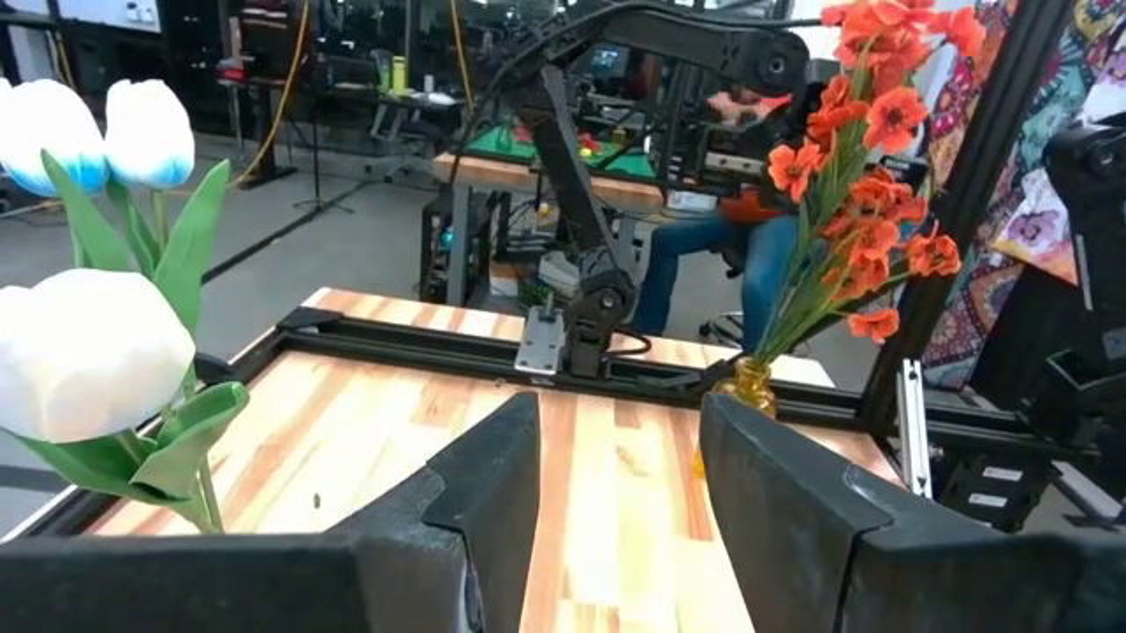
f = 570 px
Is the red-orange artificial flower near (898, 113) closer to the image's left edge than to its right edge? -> No
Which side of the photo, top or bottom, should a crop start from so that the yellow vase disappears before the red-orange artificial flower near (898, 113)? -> Bottom
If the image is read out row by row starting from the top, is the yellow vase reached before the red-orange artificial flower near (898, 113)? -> No
